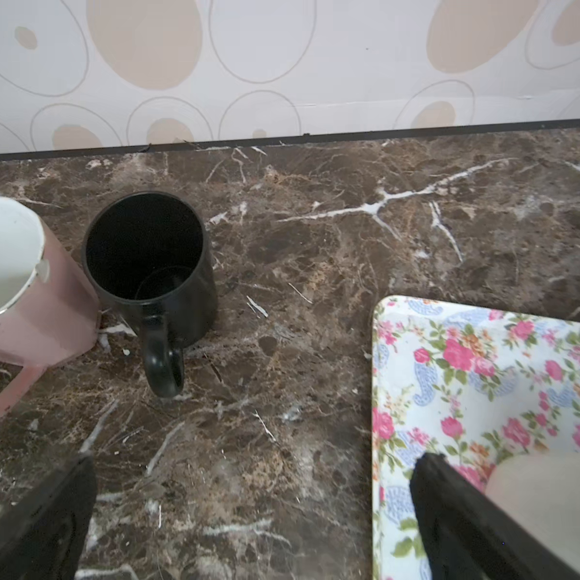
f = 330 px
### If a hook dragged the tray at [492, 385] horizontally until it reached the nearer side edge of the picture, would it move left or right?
right

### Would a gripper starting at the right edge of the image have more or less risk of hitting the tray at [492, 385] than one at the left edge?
more

